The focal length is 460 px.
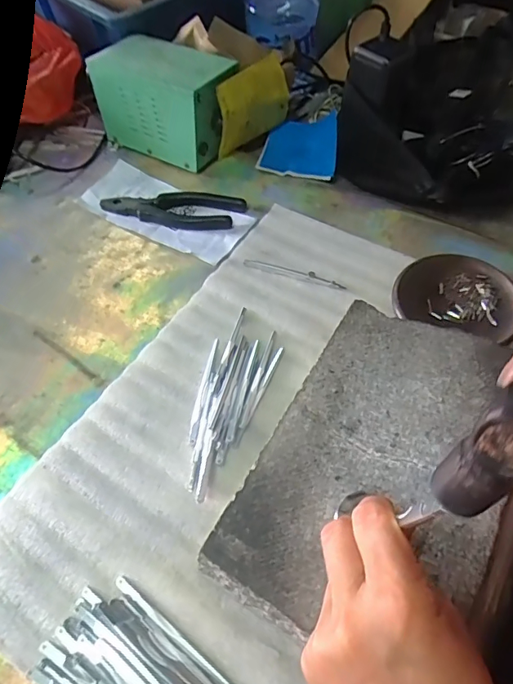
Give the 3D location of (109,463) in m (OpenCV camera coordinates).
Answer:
(-0.119, 0.098, 0.369)

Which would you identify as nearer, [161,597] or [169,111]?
[161,597]

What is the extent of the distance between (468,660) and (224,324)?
12.50 inches

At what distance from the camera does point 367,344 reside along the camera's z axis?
35.7 centimetres

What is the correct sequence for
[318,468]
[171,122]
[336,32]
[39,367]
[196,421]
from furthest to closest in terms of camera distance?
1. [336,32]
2. [171,122]
3. [39,367]
4. [196,421]
5. [318,468]

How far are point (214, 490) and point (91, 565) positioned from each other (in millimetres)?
100

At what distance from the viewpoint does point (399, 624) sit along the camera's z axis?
0.177 meters

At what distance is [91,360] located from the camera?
1.418 feet

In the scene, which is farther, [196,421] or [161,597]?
[196,421]

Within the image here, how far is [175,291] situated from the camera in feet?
1.553

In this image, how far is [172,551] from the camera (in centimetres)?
33.2

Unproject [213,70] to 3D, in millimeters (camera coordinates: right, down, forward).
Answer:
(-49, -310, 524)

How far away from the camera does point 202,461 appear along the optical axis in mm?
359

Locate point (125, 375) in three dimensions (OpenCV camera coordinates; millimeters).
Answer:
(-118, 31, 414)

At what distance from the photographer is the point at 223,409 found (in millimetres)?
380

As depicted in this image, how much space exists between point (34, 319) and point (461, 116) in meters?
0.550

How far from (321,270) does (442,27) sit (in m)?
0.480

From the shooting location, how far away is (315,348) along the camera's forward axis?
42.3cm

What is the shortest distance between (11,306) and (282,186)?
0.331 metres

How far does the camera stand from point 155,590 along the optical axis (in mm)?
319

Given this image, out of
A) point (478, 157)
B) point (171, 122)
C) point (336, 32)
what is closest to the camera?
point (478, 157)

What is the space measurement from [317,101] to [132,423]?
1.902 feet

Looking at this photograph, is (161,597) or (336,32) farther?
(336,32)
